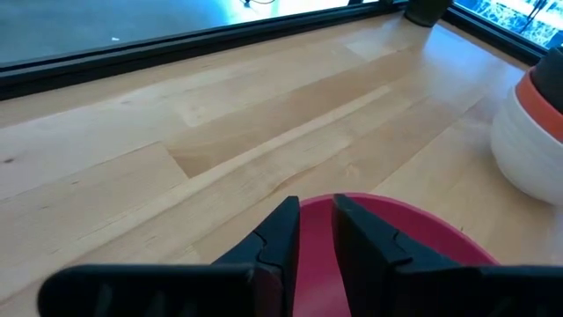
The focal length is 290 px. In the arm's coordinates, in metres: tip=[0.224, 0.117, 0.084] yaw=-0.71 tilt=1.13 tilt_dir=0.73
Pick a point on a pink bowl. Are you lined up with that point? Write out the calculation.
Pink bowl: pixel (321, 300)
Spot straight below the gripper: (259, 297)
Gap right in the picture ≈ 0.033 m
Gap up in the picture ≈ -0.006 m
Picture right, in the arm's axes = (cos(yaw), sin(yaw)) = (cos(-0.71), sin(-0.71)) = (0.758, -0.652)
Picture up, in the arm's axes = (-sin(yaw), cos(yaw)) = (0.652, 0.758)
Move = gap right × picture right + gap up × picture up = 0.033 × (0.758, -0.652) + (-0.006) × (0.652, 0.758) = (0.021, -0.026) m
Goal = tip + move = (0.224, 0.117) + (0.021, -0.026) = (0.245, 0.091) m
Length of the move = √(0.021² + (-0.026)²) = 0.033 m
Lined up (within 0.02 m)? 0.033 ≥ 0.02, so no
